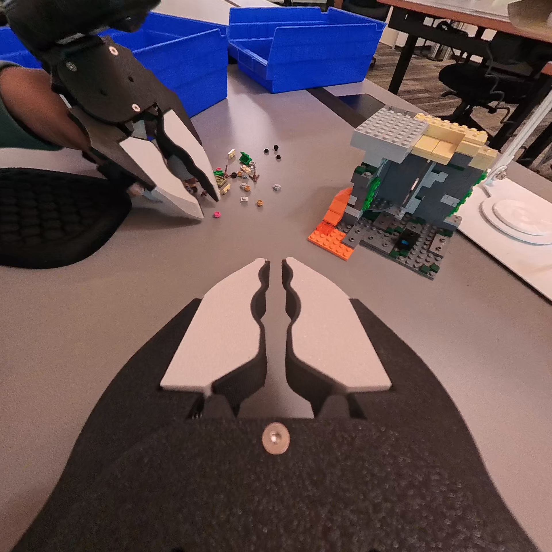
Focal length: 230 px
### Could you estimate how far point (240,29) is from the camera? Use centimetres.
54.4 cm

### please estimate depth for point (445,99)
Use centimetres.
265.3 cm

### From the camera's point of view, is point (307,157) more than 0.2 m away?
yes

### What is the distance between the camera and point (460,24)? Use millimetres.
1465 mm

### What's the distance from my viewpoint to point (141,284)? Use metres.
0.212 m

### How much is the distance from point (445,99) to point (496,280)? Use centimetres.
359.4 cm

